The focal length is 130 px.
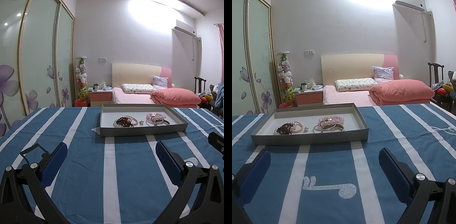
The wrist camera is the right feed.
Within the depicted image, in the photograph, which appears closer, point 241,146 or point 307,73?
point 241,146

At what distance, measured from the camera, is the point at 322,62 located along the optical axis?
7.107ft

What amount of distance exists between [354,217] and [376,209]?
0.120 feet

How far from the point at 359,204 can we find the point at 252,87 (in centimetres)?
177.1

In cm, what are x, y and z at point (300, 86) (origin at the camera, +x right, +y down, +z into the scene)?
(-78.0, -48.1, 228.8)

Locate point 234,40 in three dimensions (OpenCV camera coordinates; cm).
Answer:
(-117.9, -82.4, 90.4)

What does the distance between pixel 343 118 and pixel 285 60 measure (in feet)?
6.525

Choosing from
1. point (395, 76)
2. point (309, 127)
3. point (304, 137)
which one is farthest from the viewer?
point (395, 76)

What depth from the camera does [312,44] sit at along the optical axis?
2075 millimetres

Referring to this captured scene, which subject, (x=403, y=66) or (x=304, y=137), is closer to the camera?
(x=304, y=137)

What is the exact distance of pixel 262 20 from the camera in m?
1.467

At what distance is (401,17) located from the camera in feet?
6.669

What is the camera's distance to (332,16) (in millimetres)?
1921

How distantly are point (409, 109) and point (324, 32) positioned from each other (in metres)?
2.146

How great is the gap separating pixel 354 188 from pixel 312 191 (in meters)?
0.073

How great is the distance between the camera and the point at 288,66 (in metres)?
1.986

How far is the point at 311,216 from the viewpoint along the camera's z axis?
0.146 meters

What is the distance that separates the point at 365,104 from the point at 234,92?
1.452m

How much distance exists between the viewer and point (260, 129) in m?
0.355

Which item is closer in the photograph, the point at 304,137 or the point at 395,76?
the point at 304,137

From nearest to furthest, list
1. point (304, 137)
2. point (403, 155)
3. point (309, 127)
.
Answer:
point (403, 155)
point (304, 137)
point (309, 127)

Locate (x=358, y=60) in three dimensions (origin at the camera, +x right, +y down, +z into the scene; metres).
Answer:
(0.285, -0.922, 2.222)

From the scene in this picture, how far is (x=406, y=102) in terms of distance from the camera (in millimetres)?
1273
